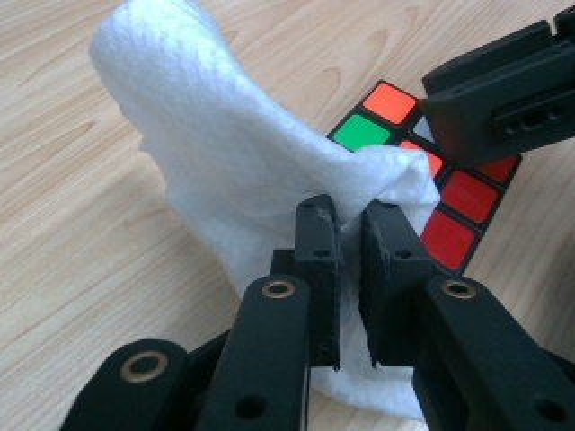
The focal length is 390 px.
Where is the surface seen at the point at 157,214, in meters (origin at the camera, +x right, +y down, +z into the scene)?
(-0.056, 0.000, 0.172)

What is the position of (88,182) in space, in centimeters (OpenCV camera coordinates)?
(-8.8, -1.5, 17.9)

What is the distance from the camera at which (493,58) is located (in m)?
0.120

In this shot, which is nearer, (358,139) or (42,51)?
(358,139)

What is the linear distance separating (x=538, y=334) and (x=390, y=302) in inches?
4.93

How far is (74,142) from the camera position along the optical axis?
0.189m

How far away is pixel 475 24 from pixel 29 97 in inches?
10.44

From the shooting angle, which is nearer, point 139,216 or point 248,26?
point 139,216

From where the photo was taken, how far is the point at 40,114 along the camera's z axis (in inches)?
7.75

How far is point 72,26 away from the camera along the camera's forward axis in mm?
229

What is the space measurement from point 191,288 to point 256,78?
0.121 meters

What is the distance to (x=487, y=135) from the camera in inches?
4.19

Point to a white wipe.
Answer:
(223, 162)

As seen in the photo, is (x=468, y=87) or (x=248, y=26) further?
(x=248, y=26)

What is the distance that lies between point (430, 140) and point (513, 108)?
0.093ft

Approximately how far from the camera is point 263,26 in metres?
0.237

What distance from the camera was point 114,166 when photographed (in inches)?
7.21

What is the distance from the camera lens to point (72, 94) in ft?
0.668
